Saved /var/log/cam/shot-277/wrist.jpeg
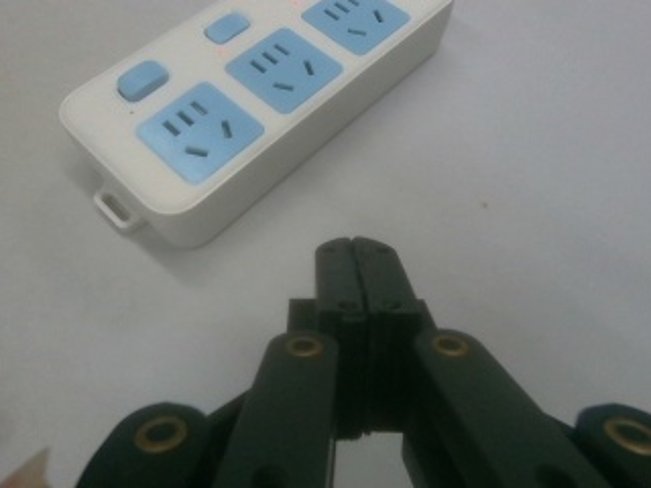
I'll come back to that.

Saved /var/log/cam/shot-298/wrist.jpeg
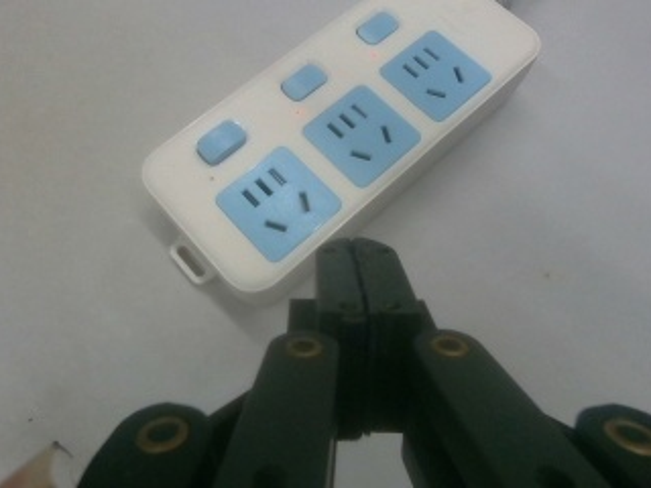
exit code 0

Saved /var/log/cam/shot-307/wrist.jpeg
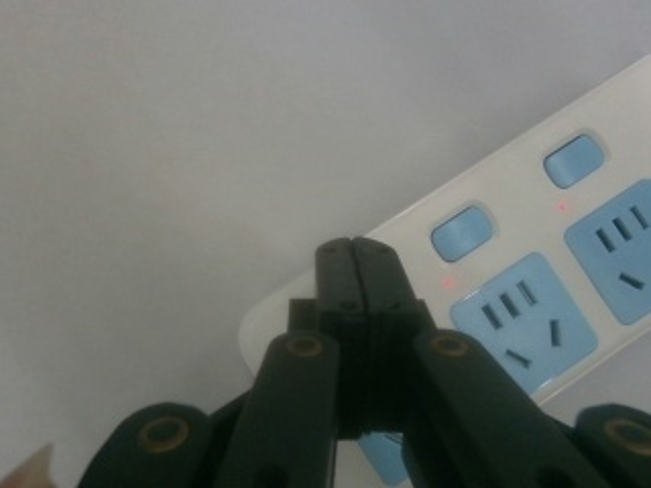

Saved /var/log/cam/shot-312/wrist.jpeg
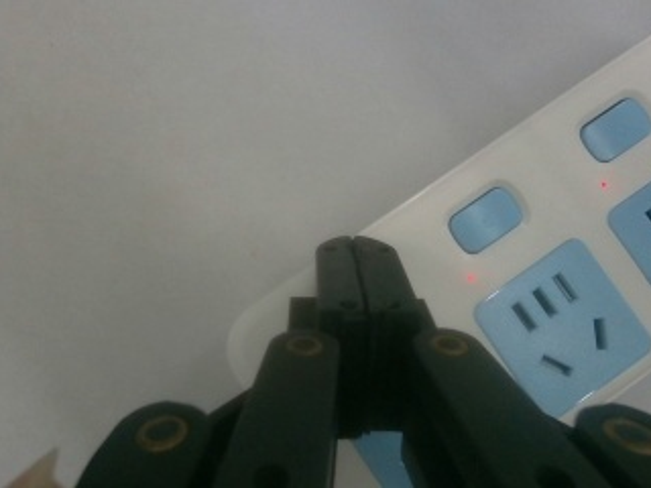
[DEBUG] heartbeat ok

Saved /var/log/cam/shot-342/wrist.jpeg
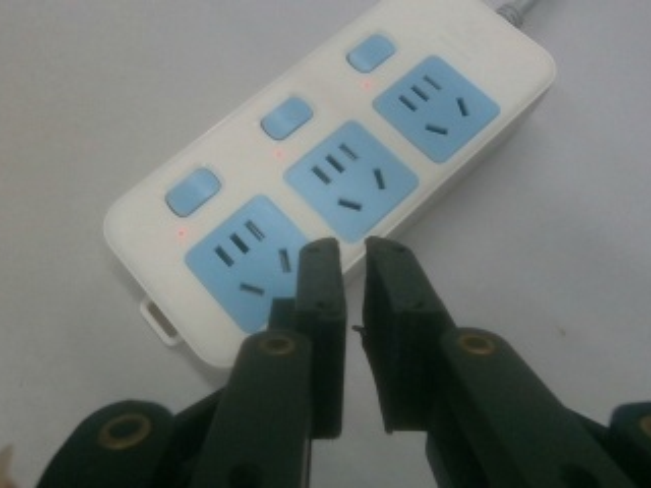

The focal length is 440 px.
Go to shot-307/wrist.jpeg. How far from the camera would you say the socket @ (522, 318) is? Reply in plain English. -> 132 mm from the camera.
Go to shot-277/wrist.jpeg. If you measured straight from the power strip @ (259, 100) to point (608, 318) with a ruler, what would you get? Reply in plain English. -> approx 152 mm
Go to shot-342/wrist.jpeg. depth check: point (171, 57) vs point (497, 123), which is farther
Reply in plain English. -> Point (171, 57) is more distant.
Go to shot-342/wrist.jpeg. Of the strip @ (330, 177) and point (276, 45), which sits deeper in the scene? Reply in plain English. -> I think point (276, 45).
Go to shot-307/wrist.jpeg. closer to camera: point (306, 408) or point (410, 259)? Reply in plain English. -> Closer: point (306, 408)
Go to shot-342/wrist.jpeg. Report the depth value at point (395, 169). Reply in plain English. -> About 150 mm.
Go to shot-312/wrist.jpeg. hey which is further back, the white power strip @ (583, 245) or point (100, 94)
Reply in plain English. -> point (100, 94)
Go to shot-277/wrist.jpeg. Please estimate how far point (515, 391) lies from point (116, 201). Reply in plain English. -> About 157 mm.
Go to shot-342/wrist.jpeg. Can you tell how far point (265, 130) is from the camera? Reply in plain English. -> I'd estimate 154 mm.
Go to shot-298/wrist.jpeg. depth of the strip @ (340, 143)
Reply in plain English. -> Depth: 167 mm.
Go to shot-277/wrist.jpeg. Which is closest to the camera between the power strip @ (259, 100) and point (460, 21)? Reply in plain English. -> The power strip @ (259, 100) sits closer.
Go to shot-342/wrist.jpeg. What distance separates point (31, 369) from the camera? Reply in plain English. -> I'd estimate 155 mm.
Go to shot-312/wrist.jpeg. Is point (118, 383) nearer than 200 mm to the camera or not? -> yes
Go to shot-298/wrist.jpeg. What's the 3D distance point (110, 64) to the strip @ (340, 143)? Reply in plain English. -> That's roughly 128 mm.
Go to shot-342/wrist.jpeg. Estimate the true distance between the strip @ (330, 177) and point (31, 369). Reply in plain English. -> About 127 mm.
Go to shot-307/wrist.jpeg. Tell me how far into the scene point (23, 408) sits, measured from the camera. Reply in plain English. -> Somewhere near 150 mm.
